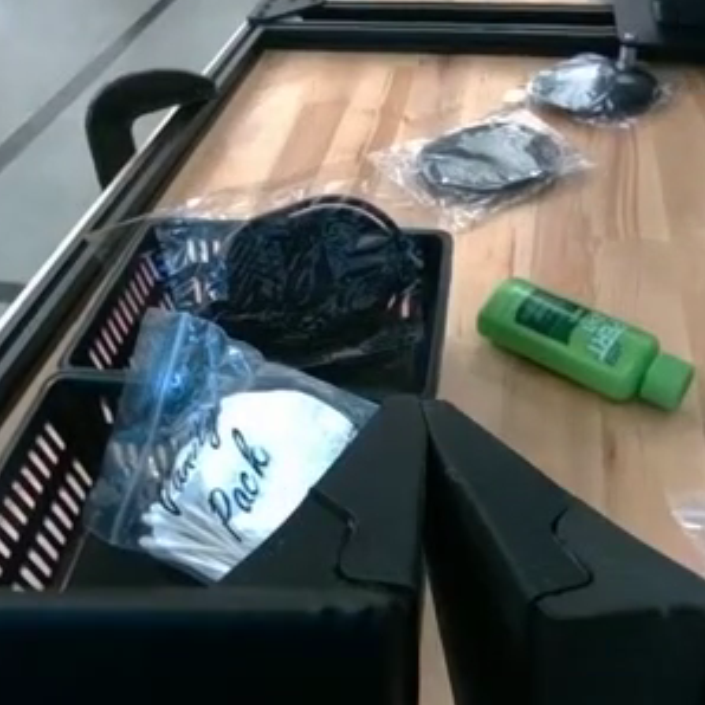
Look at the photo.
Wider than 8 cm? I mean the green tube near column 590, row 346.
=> Nope.
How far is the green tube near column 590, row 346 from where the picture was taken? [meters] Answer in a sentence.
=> The green tube near column 590, row 346 appears at a camera distance of 0.356 m.
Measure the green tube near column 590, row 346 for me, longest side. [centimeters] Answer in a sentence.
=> Along its longest axis, the green tube near column 590, row 346 measures 9.9 cm.
